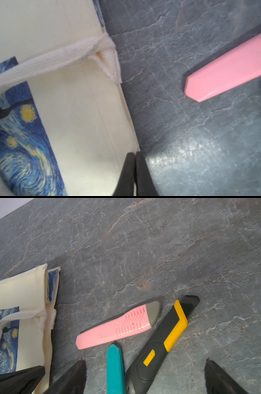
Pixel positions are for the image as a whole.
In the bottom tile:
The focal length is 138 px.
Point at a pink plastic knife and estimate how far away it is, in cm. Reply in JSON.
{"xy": [117, 327], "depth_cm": 21.0}
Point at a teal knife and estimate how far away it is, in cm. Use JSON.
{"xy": [115, 376], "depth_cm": 19.7}
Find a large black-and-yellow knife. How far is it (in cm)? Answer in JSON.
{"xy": [157, 353], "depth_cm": 17.7}
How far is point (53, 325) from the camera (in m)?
0.258
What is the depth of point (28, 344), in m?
0.245
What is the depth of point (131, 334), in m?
0.204
